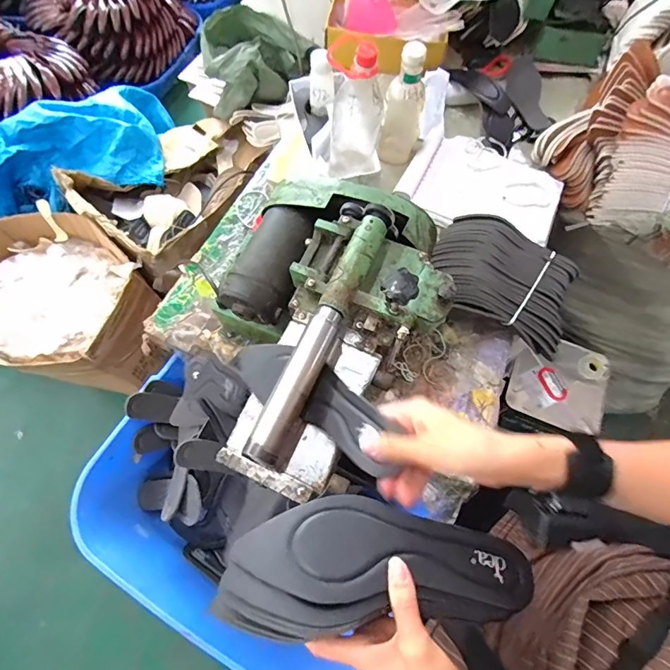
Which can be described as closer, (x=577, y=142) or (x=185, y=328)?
(x=185, y=328)

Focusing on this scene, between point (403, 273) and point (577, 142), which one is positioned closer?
point (403, 273)

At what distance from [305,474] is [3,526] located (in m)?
1.216

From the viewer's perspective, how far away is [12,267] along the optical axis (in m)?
1.131

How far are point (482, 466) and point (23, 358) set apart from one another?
3.677 feet

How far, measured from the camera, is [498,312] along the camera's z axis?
696 millimetres

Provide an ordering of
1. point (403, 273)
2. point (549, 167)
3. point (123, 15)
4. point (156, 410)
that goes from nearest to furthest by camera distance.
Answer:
point (403, 273) → point (156, 410) → point (549, 167) → point (123, 15)

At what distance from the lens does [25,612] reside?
114.2cm

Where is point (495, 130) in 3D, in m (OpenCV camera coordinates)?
(0.346, -0.441, 0.907)

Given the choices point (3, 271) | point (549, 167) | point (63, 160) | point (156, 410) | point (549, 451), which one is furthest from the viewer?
point (63, 160)

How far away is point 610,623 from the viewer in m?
0.343

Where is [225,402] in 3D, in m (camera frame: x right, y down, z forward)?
(-0.137, 0.084, 0.527)

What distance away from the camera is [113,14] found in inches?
60.39

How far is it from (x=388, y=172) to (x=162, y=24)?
144.0 centimetres

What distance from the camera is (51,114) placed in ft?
3.837

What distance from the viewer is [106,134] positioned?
3.958 feet

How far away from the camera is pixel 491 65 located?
1.057 meters

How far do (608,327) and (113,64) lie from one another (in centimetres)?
193.9

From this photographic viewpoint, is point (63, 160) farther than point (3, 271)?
Yes

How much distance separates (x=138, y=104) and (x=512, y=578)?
1667mm

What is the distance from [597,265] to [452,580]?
88.5 cm

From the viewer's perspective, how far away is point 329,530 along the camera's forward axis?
34.0 centimetres

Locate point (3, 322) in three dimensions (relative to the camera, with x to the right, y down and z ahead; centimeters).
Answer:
(-83.8, -3.1, 106.6)
